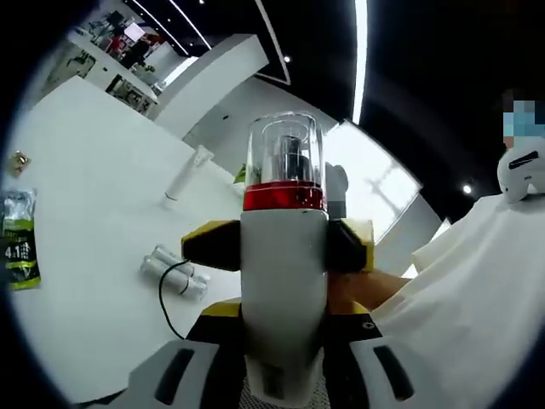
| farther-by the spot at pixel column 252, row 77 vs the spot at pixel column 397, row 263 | 94 centimeters. |
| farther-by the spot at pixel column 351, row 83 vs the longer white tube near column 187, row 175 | 169 centimeters. |
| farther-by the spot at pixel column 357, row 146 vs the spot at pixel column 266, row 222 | 256 centimeters. |
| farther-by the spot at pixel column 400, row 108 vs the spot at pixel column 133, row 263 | 153 centimeters. |
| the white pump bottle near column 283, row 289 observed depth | 8 centimeters. |
